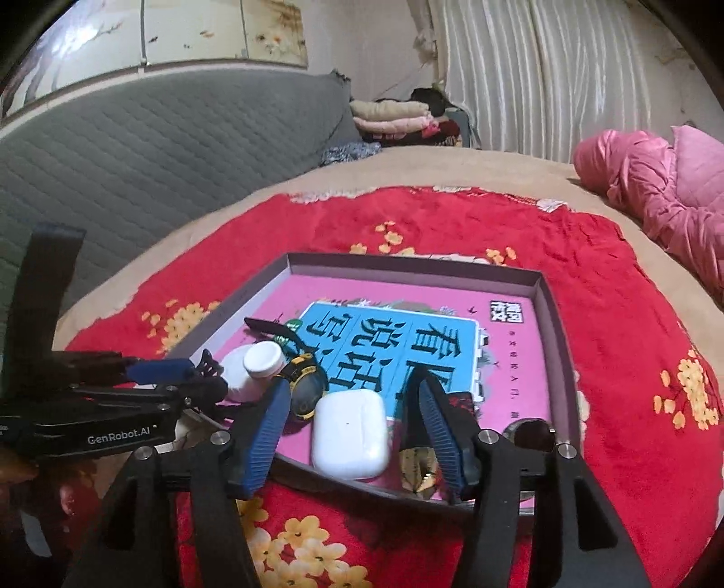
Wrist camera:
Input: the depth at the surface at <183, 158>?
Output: 64.2 cm.
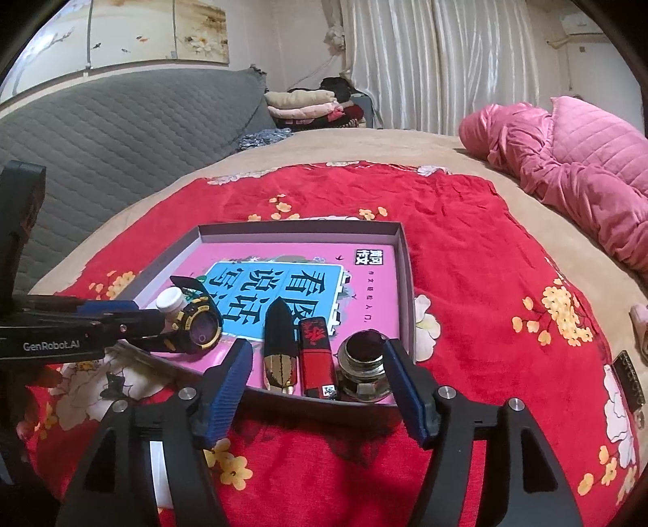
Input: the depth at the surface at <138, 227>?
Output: 45.3 cm.
